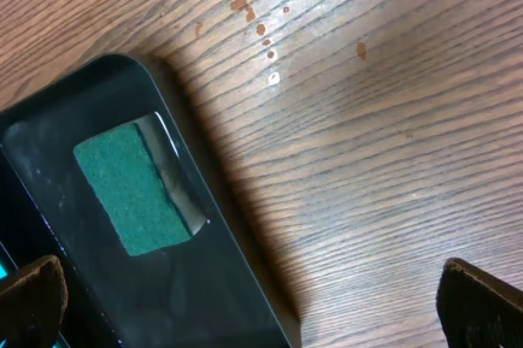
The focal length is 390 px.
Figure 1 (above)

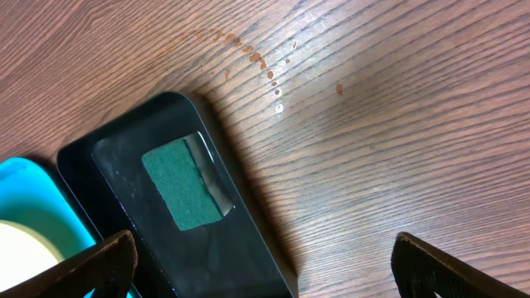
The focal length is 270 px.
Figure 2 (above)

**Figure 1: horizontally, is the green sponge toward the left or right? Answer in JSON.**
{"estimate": "left"}

